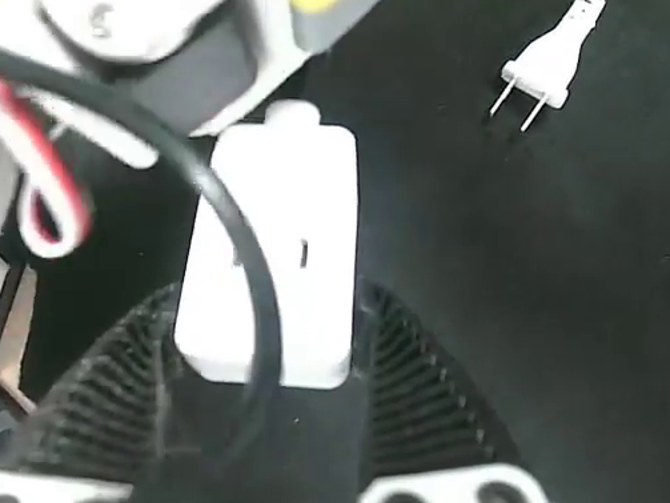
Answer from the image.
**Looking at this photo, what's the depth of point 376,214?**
Around 0.243 meters.

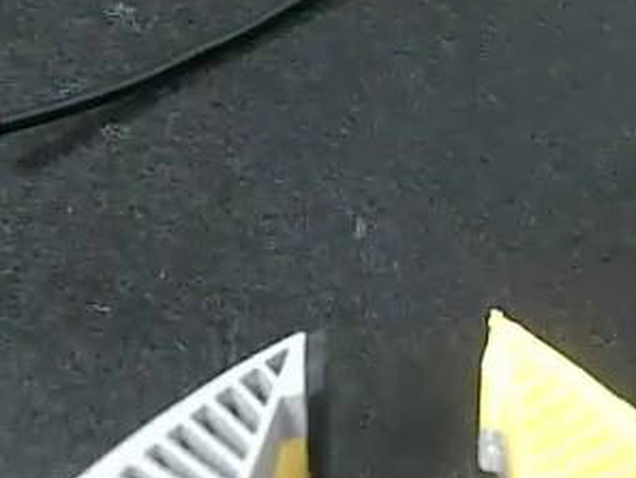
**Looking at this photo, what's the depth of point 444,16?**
Around 0.252 meters.

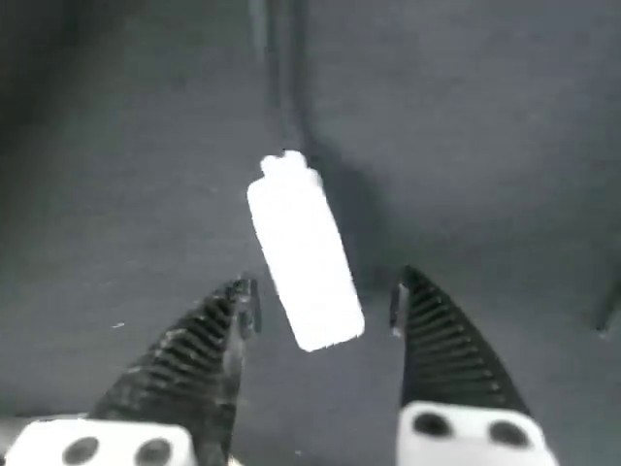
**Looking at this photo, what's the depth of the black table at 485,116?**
Around 0.123 meters.

